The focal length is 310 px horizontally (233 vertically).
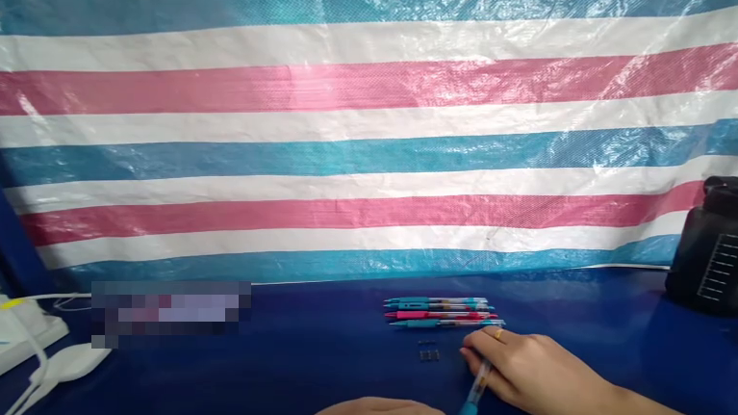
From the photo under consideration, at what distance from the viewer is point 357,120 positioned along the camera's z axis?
1.415 feet

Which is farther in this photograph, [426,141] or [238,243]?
[238,243]

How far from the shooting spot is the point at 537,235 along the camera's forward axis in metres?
0.486

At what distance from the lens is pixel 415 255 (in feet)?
1.853

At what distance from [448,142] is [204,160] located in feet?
1.301

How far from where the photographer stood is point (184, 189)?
0.555 metres

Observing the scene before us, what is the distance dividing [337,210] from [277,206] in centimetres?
10.2

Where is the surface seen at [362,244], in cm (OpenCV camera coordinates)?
(-1.0, 8.6, 57.8)

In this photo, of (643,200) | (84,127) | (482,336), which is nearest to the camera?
(482,336)

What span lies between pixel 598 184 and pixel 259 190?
0.544 meters

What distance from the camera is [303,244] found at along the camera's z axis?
0.592 m

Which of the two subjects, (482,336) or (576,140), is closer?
(482,336)

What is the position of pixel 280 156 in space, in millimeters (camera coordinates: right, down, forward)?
(-136, -107, 496)

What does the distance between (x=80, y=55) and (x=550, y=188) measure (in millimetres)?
725

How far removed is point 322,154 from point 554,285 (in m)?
0.506

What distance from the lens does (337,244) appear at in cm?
58.4

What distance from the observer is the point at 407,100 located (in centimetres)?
40.5

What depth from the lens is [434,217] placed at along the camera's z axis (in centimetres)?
52.8

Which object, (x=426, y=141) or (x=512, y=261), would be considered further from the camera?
(x=512, y=261)

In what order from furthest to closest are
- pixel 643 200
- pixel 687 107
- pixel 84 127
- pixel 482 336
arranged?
pixel 84 127 > pixel 643 200 > pixel 687 107 > pixel 482 336

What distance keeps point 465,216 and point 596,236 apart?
22.2 cm

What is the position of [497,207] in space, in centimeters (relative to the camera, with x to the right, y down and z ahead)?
(21.6, 0.1, 49.6)

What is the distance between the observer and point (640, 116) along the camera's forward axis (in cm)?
38.0
